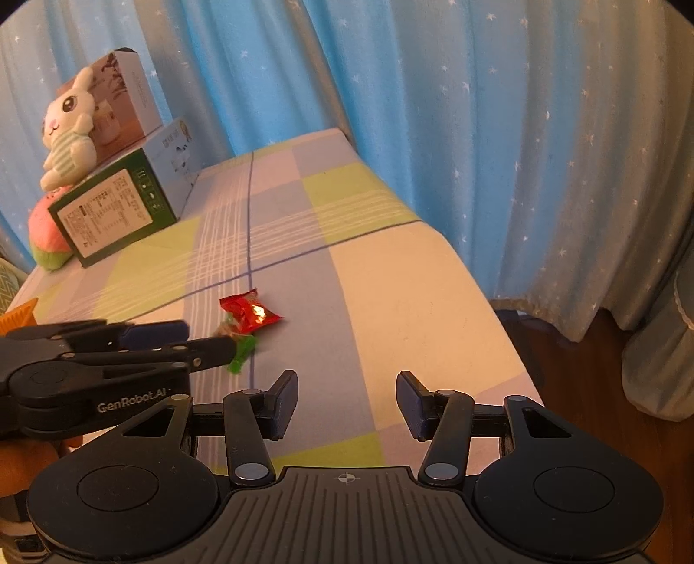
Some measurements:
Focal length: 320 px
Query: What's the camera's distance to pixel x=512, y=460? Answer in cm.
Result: From the lens, pixel x=512, y=460 is about 5.6 cm away.
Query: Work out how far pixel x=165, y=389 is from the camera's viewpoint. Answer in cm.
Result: The distance from the camera to pixel x=165, y=389 is 12.9 cm.
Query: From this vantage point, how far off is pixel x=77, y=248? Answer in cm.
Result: The picture puts pixel x=77, y=248 at a depth of 38.8 cm.
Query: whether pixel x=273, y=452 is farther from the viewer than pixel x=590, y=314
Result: No.
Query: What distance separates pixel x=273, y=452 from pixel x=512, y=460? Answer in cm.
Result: Between pixel x=273, y=452 and pixel x=512, y=460, the distance is 15.5 cm.
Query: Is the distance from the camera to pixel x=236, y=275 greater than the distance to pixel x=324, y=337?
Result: Yes.
